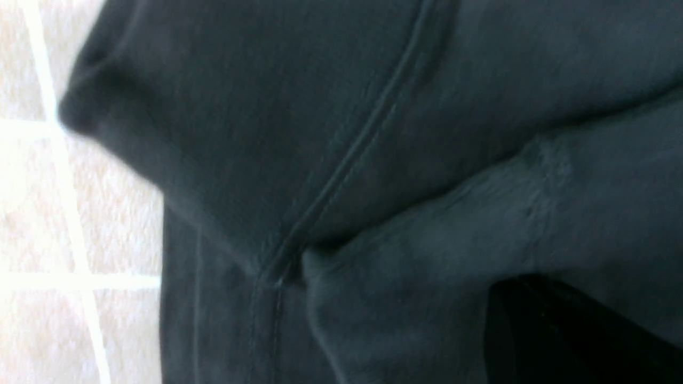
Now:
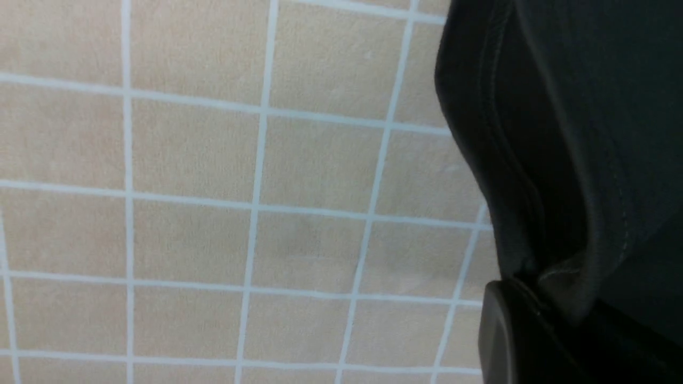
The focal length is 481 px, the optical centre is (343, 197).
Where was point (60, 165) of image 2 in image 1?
out of view
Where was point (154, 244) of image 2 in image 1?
out of view
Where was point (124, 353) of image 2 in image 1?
out of view
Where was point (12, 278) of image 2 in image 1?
out of view
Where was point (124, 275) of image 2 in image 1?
out of view
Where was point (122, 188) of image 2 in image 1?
out of view
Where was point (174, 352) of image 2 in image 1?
out of view
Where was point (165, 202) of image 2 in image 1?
out of view
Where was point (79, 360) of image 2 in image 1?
out of view
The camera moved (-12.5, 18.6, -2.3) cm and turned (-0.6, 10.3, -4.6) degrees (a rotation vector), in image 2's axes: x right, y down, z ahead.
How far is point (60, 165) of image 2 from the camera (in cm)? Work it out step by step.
In image 1: out of view, so can't triangulate
Depth ≈ 17.9 cm
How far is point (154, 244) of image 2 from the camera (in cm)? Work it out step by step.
In image 1: out of view, so can't triangulate
Depth ≈ 19.6 cm
